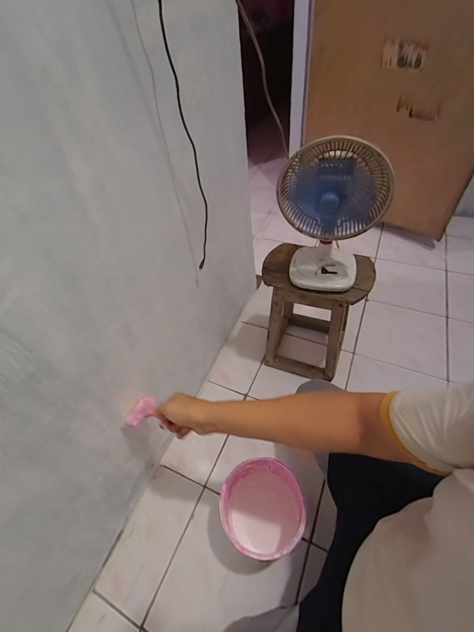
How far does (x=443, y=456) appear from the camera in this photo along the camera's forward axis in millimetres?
296

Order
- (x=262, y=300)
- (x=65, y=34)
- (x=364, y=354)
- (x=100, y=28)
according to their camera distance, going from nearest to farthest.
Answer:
1. (x=65, y=34)
2. (x=100, y=28)
3. (x=364, y=354)
4. (x=262, y=300)

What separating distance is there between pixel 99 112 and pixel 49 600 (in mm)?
900

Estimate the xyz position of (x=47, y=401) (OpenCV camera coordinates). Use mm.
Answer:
(-304, 138, 460)

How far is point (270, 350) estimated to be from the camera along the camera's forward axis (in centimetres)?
100.7

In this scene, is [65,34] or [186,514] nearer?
[65,34]

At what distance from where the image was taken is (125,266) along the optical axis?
0.555 metres

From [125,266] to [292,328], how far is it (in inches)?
30.14

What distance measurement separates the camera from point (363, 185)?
598 millimetres

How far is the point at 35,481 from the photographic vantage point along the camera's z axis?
0.474m

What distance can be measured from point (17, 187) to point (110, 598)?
89.7 centimetres

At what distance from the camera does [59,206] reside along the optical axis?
40.0cm

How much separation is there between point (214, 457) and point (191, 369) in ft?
0.922

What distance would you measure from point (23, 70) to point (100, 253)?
0.237 metres

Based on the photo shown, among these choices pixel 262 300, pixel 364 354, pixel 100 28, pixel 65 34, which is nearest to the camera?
pixel 65 34

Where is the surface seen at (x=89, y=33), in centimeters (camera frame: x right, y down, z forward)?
(-19.6, -37.5, 38.0)

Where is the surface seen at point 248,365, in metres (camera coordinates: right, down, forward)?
(0.042, 0.190, 1.099)

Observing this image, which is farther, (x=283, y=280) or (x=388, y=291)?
(x=388, y=291)

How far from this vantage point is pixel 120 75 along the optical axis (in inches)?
17.30

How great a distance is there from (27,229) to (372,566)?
0.621m

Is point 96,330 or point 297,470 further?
point 297,470

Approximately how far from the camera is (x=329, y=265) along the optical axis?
29.62 inches

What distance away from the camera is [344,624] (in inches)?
15.11
